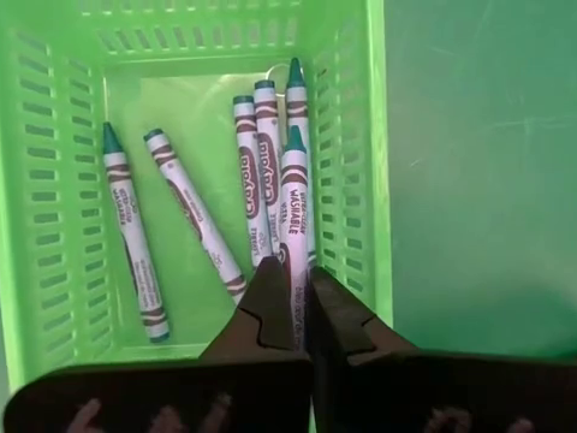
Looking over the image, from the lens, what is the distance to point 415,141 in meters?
0.17

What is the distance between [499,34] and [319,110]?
0.278ft

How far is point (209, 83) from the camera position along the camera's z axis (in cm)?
15.9

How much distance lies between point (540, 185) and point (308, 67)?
0.364ft

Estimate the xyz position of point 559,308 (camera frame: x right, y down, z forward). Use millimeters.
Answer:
(118, 40, 178)

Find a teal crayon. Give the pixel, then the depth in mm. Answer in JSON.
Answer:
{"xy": [292, 199], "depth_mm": 112}

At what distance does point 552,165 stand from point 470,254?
5.1 centimetres

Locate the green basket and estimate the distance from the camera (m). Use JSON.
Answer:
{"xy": [40, 181], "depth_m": 0.117}

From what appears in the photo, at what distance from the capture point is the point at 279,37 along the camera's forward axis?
0.15m

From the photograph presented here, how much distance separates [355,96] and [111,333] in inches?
5.15

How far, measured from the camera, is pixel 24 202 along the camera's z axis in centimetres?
11.0

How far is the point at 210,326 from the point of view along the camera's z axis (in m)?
0.16

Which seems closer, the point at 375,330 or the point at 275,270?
the point at 375,330

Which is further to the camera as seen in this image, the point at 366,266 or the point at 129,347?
the point at 129,347

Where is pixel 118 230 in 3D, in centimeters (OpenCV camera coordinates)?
(-7.1, 0.6, 15.8)

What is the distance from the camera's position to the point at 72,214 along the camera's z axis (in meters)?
0.13

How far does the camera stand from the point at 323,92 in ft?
0.48

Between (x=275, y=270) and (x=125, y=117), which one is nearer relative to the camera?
(x=275, y=270)

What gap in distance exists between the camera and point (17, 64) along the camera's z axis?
10.9 cm
